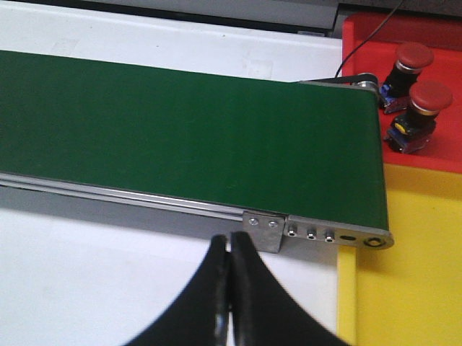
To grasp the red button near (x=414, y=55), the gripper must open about 0.035m.
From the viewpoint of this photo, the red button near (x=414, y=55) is 0.373m away.
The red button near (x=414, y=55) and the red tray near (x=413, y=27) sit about 0.140m from each other.
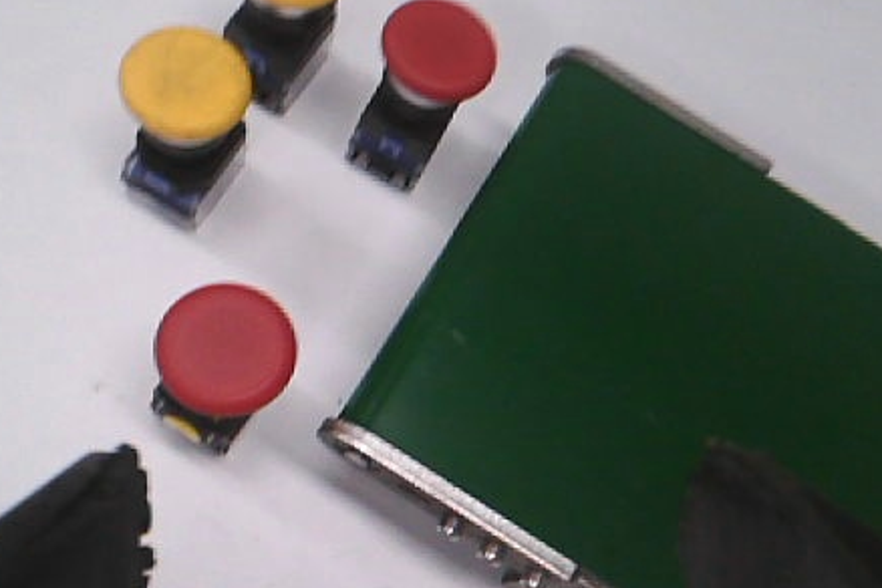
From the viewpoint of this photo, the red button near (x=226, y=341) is 0.270m away.
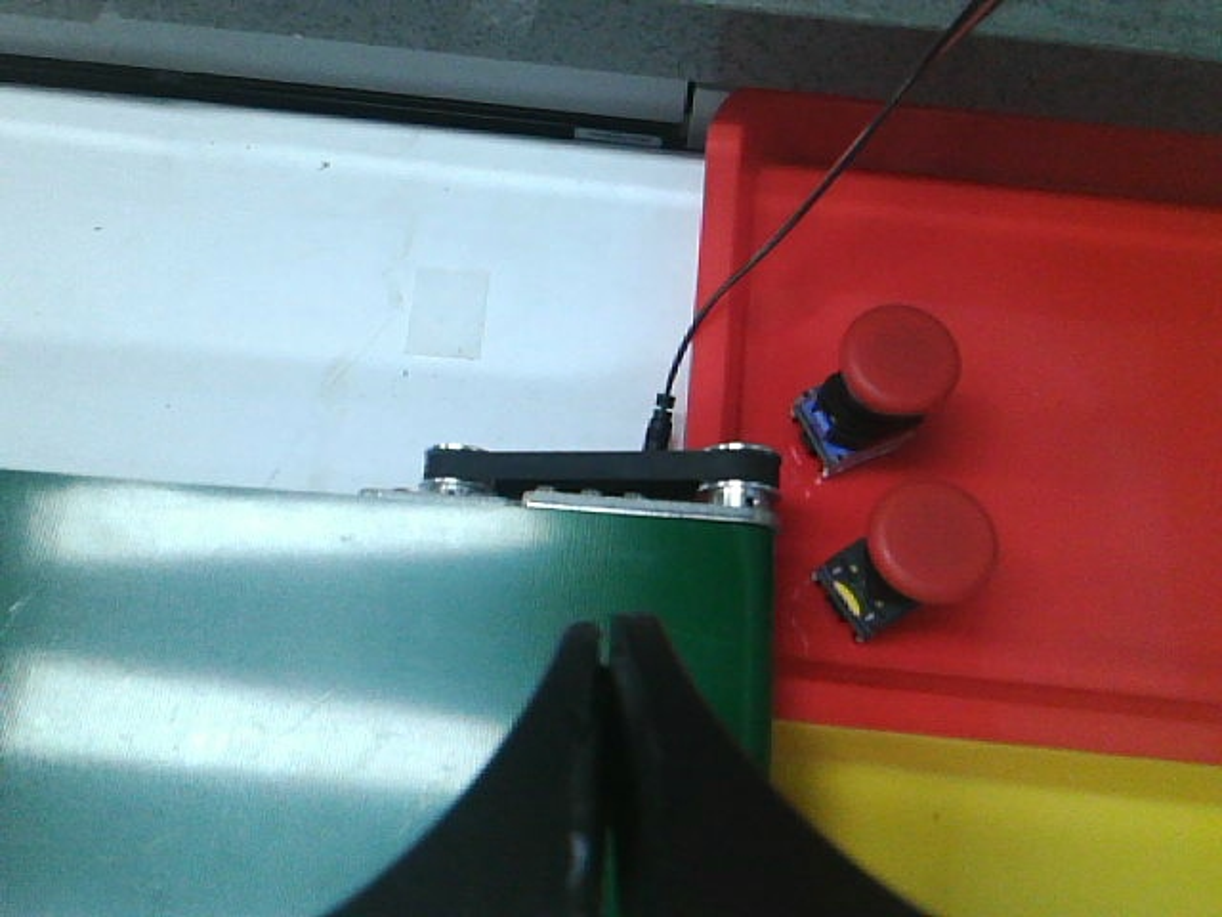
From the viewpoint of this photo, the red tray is 0.401m away.
